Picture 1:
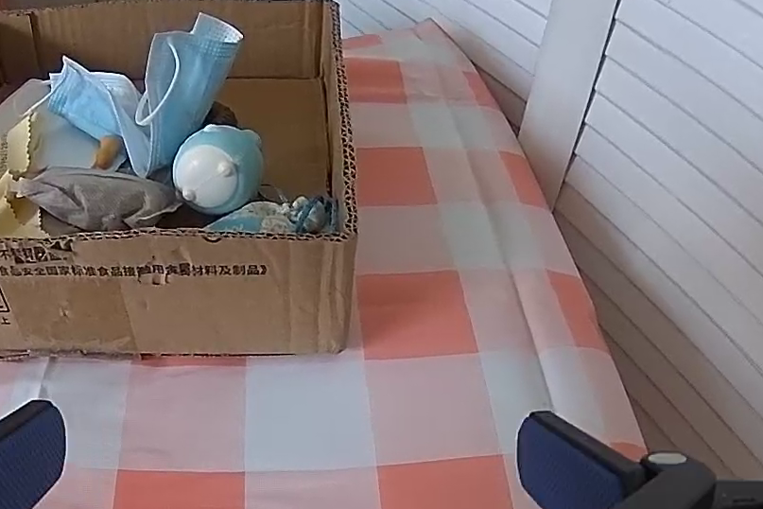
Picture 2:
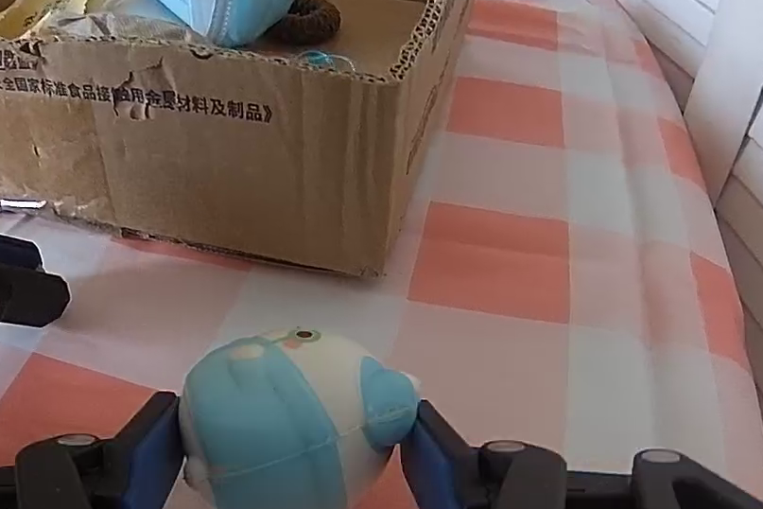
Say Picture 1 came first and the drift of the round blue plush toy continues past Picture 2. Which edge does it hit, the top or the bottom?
the bottom
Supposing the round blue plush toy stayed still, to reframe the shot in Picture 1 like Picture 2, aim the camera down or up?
up
